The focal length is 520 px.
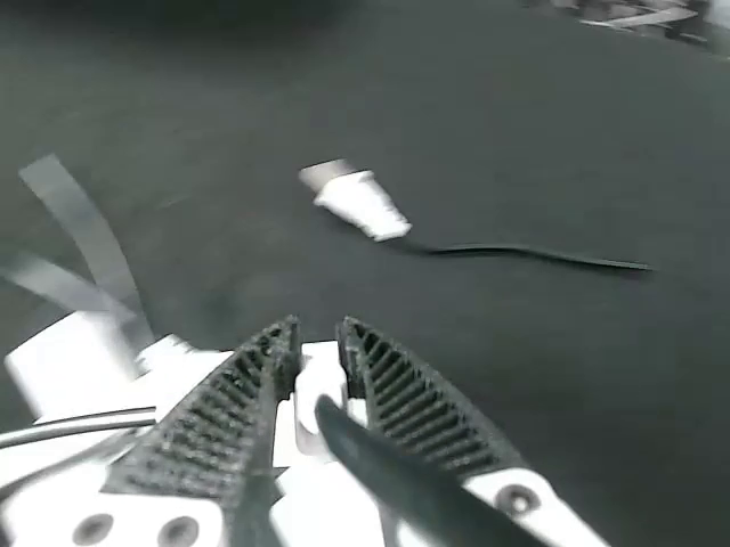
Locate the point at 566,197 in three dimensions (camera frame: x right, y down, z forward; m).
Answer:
(0.109, -0.036, 0.273)

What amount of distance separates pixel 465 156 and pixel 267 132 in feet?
0.360

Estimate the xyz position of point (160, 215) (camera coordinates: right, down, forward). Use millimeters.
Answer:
(-100, -25, 262)

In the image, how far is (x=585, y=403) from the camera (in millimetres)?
227

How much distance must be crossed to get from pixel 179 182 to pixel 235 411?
0.655 feet

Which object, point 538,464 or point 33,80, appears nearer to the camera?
point 538,464

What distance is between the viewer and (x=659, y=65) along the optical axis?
1.039ft

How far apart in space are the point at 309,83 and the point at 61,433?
8.57 inches

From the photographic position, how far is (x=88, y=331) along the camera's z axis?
0.234m

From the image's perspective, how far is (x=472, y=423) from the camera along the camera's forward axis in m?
0.095

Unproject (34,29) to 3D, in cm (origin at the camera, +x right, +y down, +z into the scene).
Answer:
(-19.9, -14.6, 31.8)

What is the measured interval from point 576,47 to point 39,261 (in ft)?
1.066

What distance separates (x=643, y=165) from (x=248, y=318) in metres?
0.225

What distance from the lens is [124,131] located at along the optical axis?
28.5 centimetres

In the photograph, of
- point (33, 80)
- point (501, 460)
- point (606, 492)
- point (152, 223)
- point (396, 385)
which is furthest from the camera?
point (33, 80)

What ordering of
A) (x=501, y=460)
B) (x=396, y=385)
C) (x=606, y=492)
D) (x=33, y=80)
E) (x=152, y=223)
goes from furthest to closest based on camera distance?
(x=33, y=80) → (x=152, y=223) → (x=606, y=492) → (x=396, y=385) → (x=501, y=460)

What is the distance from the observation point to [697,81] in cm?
31.1

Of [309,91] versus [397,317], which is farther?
[309,91]

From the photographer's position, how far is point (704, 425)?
224mm

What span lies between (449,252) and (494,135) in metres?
0.080

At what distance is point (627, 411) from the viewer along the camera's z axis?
0.740ft

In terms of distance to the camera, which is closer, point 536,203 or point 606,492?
point 606,492

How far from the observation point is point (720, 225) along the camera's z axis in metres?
0.268
